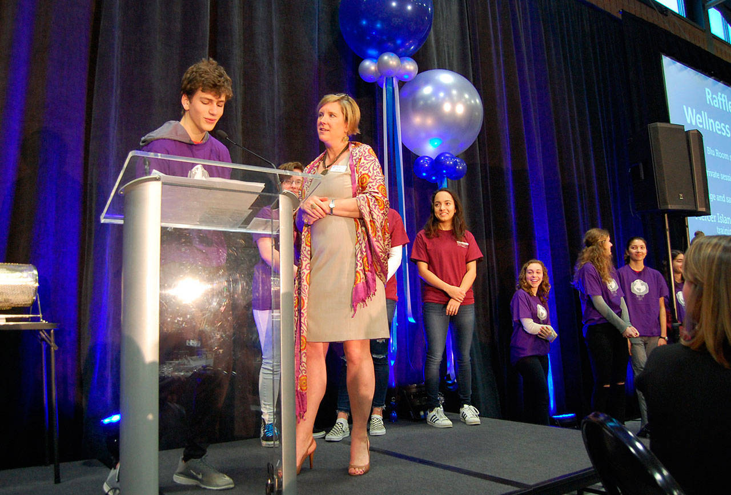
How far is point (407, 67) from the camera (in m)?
3.664
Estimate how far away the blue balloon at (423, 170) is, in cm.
390.4
